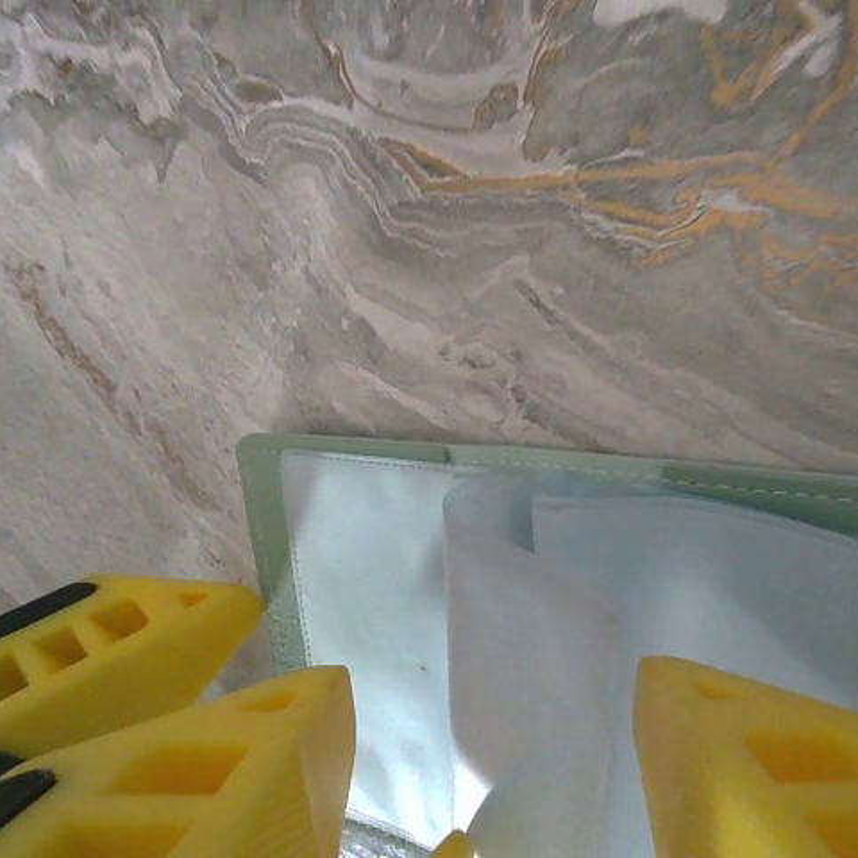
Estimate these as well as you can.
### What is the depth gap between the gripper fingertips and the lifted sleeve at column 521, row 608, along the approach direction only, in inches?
That'd be 1.5 in.

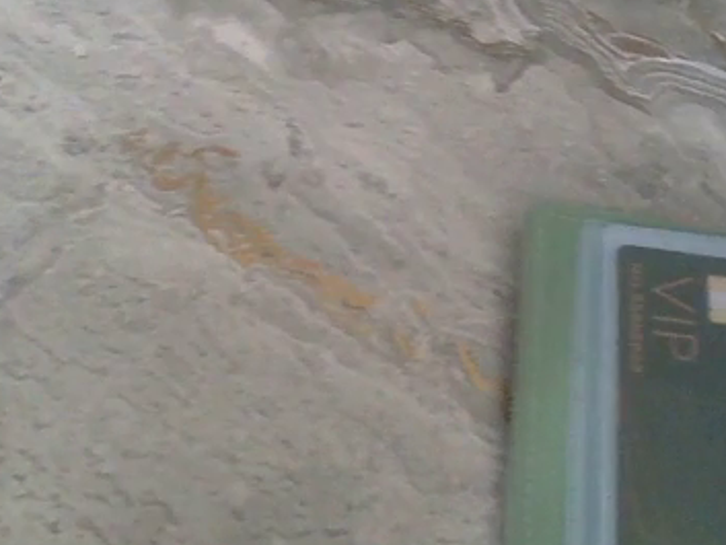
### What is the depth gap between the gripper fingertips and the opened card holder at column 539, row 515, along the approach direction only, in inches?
That'd be 2.4 in.

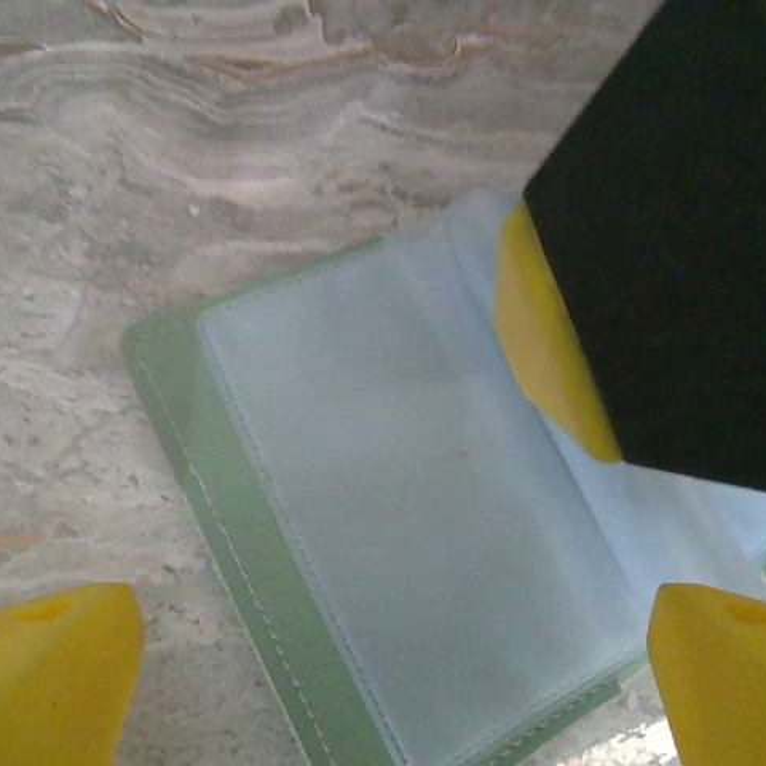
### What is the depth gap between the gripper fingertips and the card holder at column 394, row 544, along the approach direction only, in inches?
That'd be 1.2 in.

